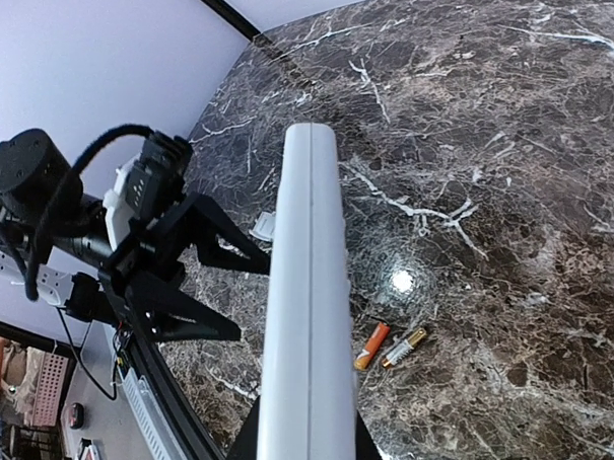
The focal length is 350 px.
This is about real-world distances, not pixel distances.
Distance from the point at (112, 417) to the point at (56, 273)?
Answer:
0.295 meters
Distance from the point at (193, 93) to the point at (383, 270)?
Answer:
0.746 meters
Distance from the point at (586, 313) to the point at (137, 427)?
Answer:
0.605 meters
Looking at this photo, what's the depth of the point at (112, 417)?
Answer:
0.529 meters
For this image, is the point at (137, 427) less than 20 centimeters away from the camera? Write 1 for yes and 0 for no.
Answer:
0
